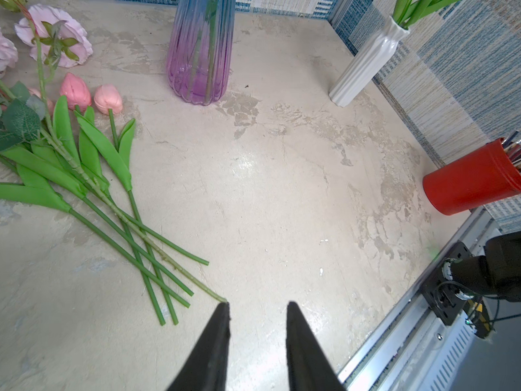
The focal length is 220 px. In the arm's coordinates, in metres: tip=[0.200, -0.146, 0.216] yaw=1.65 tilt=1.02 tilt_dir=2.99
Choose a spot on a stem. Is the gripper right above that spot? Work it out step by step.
Stem: at (82, 219)
Spot straight below the gripper: (201, 318)
Offset right in the image ~ -0.149 m
Offset up in the image ~ 0.096 m
Image right, in the arm's axes = (cos(yaw), sin(yaw)) = (cos(1.65), sin(1.65)) = (-0.079, 0.997)
Image up, in the arm's axes = (-sin(yaw), cos(yaw)) = (-0.997, -0.079)
Move = offset right * image right + offset up * image up = -0.149 * (-0.079, 0.997) + 0.096 * (-0.997, -0.079) = (-0.084, -0.156) m
Goal = tip + move = (0.200, -0.146) + (-0.084, -0.156) = (0.116, -0.302) m
Distance to move = sqrt((-0.084)**2 + (-0.156)**2) = 0.177 m
Lined up (within 0.02 m)? 0.177 >= 0.02, so no
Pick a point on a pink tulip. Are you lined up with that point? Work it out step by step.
Pink tulip: at (108, 99)
Spot straight below the gripper: (201, 318)
Offset right in the image ~ -0.163 m
Offset up in the image ~ 0.252 m
Image right, in the arm's axes = (cos(yaw), sin(yaw)) = (cos(1.65), sin(1.65)) = (-0.079, 0.997)
Image up, in the arm's axes = (-sin(yaw), cos(yaw)) = (-0.997, -0.079)
Move = offset right * image right + offset up * image up = -0.163 * (-0.079, 0.997) + 0.252 * (-0.997, -0.079) = (-0.238, -0.182) m
Goal = tip + move = (0.200, -0.146) + (-0.238, -0.182) = (-0.038, -0.328) m
Distance to move = sqrt((-0.238)**2 + (-0.182)**2) = 0.300 m
Lined up (within 0.02 m)? 0.300 >= 0.02, so no
